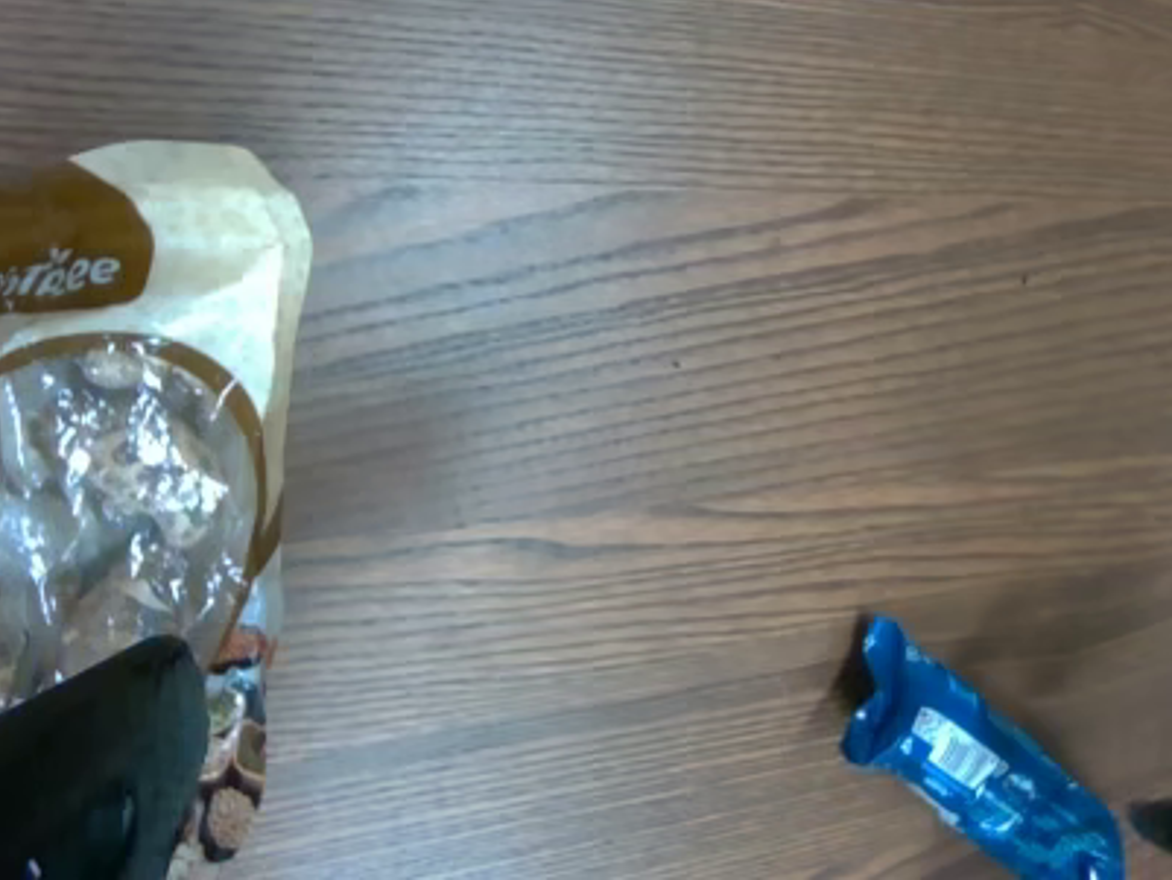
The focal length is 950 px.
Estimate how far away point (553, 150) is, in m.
0.339
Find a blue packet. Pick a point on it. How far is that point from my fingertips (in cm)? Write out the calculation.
Where the fingertips would meet: at (679, 693), depth ≈ 9.5 cm
Blue packet: at (925, 735), depth ≈ 37.4 cm
Forward = object depth - fingertip depth = 37.4 - 9.5 = 27.9 cm
Right of the fingertips ≈ 9.4 cm
Down from the fingertips ≈ 11.6 cm
Straight-line distance = √(forward² + right² + down²) = √(27.9² + 9.4² + 11.6²) = 31.6 cm
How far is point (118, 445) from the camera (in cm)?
25.2
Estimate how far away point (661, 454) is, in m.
0.362
